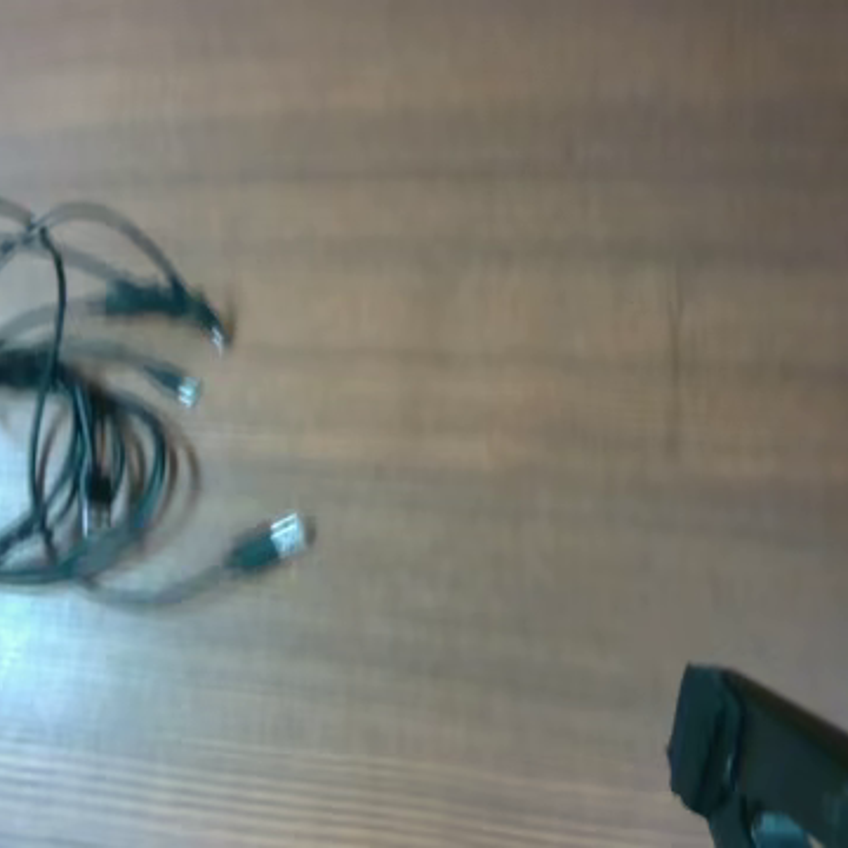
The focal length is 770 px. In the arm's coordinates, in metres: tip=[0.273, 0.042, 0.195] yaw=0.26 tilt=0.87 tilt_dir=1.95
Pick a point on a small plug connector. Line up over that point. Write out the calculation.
Small plug connector: pixel (267, 545)
Going straight down, the gripper lands at: (406, 751)
Offset right in the picture ≈ -0.054 m
Offset up in the picture ≈ 0.080 m
Picture right, in the arm's axes = (cos(yaw), sin(yaw)) = (cos(0.26), sin(0.26)) = (0.966, 0.257)
Picture up, in the arm's axes = (-sin(yaw), cos(yaw)) = (-0.257, 0.966)
Move = offset right × picture right + offset up × picture up = -0.054 × (0.966, 0.257) + 0.080 × (-0.257, 0.966) = (-0.073, 0.063) m
Goal = tip + move = (0.273, 0.042) + (-0.073, 0.063) = (0.200, 0.105) m
Length of the move = √((-0.073)² + 0.063²) = 0.096 m
Lined up before the move (within 0.02 m)? 0.096 ≥ 0.02, so no
